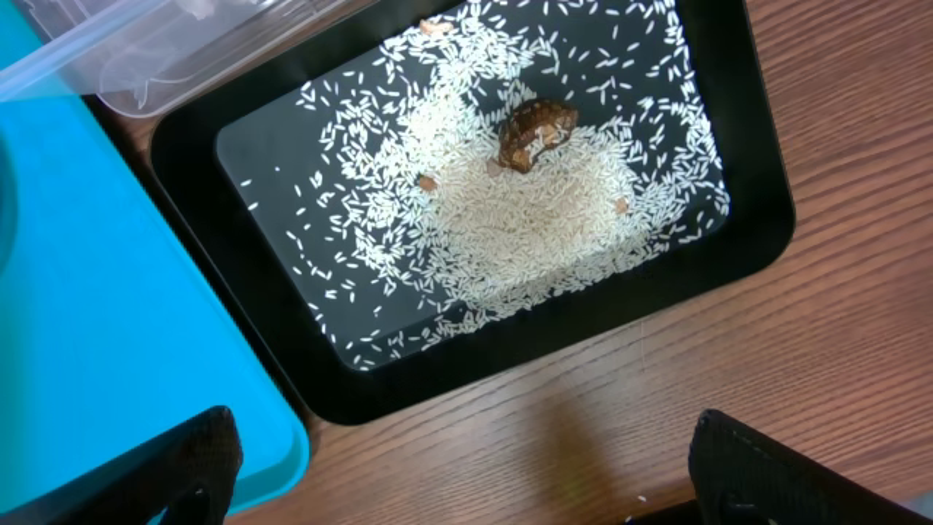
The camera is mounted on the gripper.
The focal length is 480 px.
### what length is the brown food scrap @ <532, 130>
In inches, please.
1.7 inches, roughly.

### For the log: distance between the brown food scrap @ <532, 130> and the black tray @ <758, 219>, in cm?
About 13.2 centimeters apart.

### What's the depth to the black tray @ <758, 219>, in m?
Close to 0.251 meters.

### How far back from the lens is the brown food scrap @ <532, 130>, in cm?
23.1 centimeters, roughly.

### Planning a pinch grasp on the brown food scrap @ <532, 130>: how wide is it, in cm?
It's about 2.5 centimeters across.

